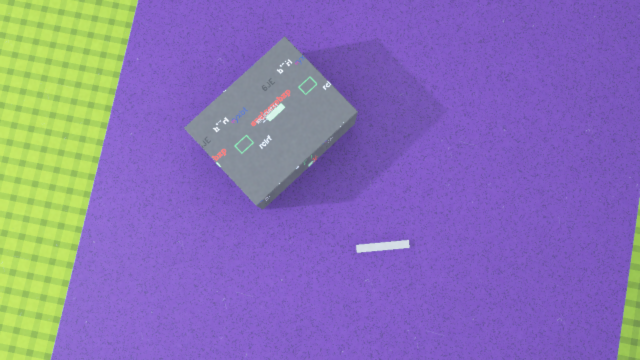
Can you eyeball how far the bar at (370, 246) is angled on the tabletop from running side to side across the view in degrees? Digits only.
5
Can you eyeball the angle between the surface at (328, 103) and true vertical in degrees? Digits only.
90
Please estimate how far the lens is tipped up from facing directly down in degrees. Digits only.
6
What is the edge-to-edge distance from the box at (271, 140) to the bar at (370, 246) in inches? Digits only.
4.1
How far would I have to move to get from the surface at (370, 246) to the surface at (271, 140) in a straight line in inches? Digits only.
6.6
